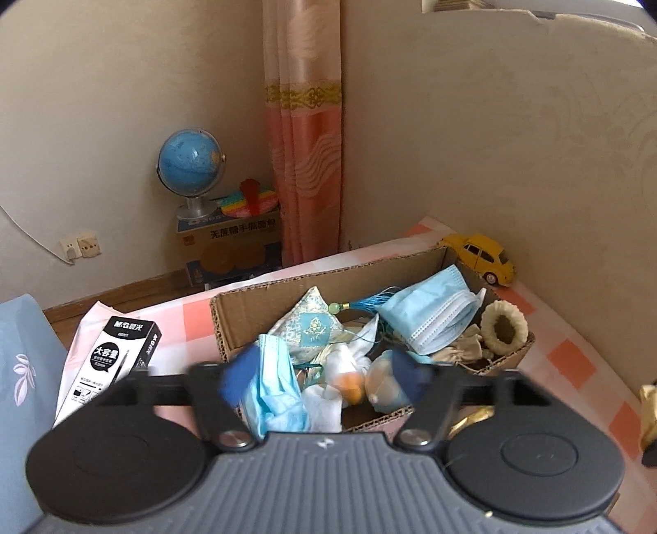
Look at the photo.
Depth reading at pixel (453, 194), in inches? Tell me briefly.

About 17.7 inches.

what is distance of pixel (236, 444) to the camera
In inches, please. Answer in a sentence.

That's 2.2 inches.

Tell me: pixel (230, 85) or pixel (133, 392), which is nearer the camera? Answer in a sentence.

Pixel (133, 392) is closest.

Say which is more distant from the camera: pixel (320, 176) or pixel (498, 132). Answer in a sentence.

My answer is pixel (320, 176).

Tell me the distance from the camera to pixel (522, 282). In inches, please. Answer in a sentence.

I'd estimate 14.1 inches.

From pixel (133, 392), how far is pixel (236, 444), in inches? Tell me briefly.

Looks like 1.8 inches.

